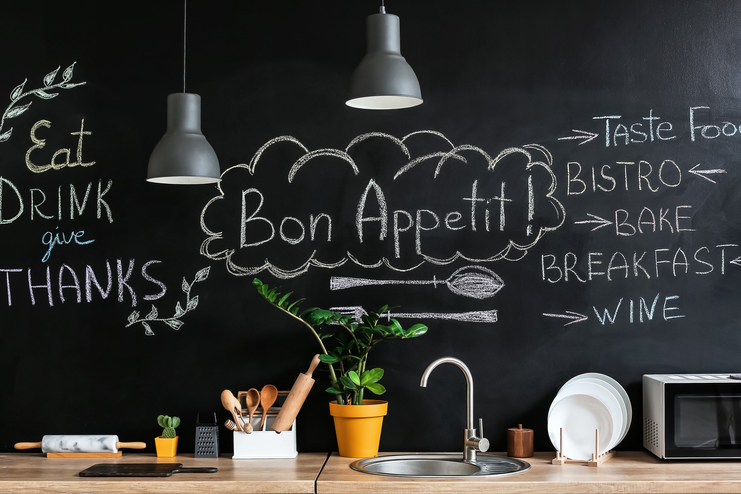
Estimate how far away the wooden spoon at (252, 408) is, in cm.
246.3
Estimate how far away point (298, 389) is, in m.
2.441
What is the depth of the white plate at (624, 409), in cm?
250.6
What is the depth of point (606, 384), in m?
2.539
